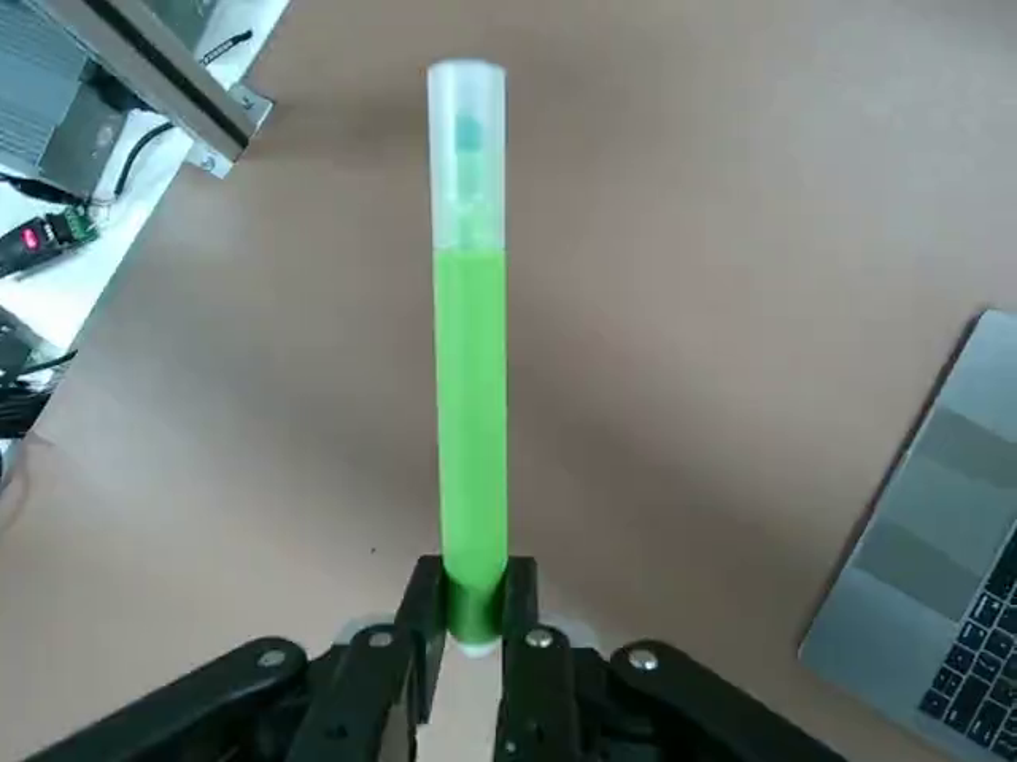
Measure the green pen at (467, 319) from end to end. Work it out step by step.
Real span ~ 12.6 cm
Endpoints: (466, 61), (469, 651)
Span in the image = sqrt((469 - 466)**2 + (651 - 61)**2) = 590 px
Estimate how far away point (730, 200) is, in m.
0.481
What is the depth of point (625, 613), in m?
0.468
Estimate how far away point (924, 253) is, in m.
0.469
